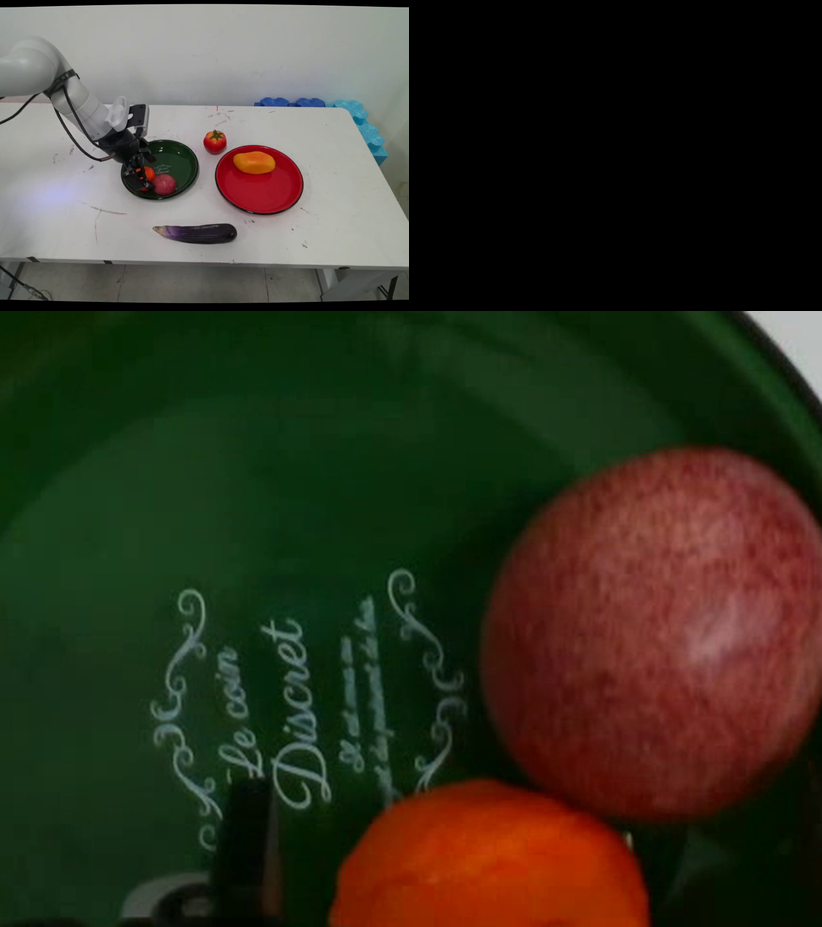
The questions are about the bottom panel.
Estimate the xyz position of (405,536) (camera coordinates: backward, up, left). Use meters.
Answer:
(-0.240, 0.017, 0.001)

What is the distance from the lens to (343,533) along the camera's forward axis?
0.791 ft

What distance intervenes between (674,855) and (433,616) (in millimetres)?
66

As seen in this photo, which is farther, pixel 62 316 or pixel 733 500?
pixel 62 316

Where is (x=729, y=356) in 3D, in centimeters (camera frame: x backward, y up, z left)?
(-21.1, 4.5, -5.5)

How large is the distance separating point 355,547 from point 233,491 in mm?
28

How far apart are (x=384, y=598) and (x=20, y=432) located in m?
0.08

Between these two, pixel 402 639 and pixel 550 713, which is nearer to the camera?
pixel 550 713

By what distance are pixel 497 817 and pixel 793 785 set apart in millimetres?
58

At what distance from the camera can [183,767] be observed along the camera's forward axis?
0.24m

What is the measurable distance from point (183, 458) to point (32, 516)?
34 millimetres

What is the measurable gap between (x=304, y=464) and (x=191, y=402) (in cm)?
2.7

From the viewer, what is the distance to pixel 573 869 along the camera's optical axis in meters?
0.18

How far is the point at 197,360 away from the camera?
241mm

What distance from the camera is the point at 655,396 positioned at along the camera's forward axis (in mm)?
226

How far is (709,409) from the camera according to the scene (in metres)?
0.22

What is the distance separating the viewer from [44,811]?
0.24 metres

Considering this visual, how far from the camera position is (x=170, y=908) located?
13.6 centimetres

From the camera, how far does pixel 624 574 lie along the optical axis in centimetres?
18.5

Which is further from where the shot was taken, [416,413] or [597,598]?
[416,413]

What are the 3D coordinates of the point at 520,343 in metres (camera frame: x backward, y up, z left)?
(-0.233, 0.053, -0.021)
